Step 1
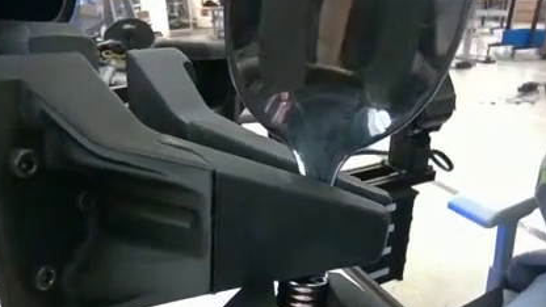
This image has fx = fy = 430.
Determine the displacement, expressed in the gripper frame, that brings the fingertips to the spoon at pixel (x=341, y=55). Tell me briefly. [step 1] Estimate: 0.007 metres right, 0.057 metres up and 0.001 metres forward.
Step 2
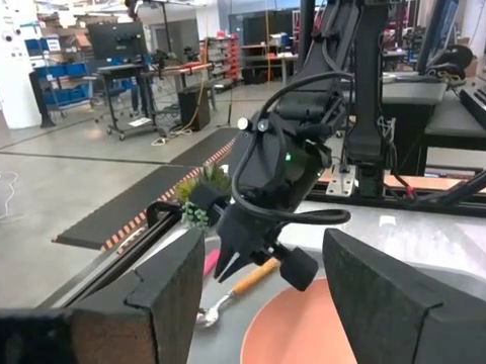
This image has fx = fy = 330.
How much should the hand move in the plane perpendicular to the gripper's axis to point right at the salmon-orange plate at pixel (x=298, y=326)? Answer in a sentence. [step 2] Go 0.075 metres right and 0.275 metres down.
